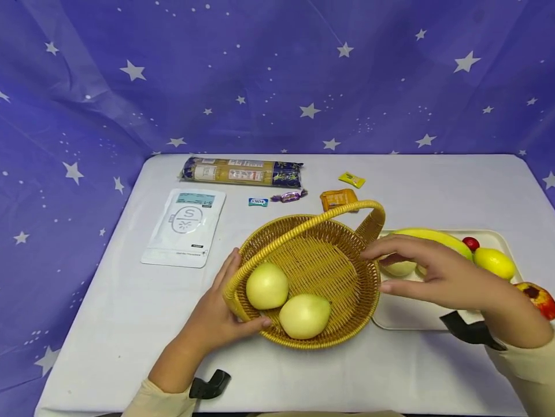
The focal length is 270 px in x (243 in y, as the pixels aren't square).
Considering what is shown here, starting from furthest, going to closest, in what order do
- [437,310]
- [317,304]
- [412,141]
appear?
1. [412,141]
2. [437,310]
3. [317,304]

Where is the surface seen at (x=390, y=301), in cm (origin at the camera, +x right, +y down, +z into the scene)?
(22.1, 20.1, 51.3)

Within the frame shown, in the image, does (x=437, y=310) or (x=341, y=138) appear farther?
(x=341, y=138)

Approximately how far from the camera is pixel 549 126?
0.586 metres

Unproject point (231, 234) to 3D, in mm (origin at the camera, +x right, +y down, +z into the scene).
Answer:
(-98, 63, 595)

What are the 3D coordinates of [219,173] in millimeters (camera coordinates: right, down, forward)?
(-138, -93, 667)

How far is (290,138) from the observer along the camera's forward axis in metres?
0.680

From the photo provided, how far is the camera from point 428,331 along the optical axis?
18.15 inches

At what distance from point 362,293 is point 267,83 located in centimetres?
49.9

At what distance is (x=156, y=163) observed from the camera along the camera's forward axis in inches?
29.05

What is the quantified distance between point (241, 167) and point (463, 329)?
55.5 centimetres

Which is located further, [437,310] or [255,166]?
[255,166]

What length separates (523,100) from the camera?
55.0cm

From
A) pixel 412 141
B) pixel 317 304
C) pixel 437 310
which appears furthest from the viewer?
pixel 412 141

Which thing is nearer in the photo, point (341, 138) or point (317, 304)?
point (317, 304)

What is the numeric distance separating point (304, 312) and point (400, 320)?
0.191 metres

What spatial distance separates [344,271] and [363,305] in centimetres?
7.6

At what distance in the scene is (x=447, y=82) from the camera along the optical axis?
1.742 feet

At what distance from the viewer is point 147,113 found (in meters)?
0.619

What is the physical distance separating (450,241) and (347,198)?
23.4 cm

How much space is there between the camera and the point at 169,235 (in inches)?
23.58

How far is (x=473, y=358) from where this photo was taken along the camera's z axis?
1.404ft

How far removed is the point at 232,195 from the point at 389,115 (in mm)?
423
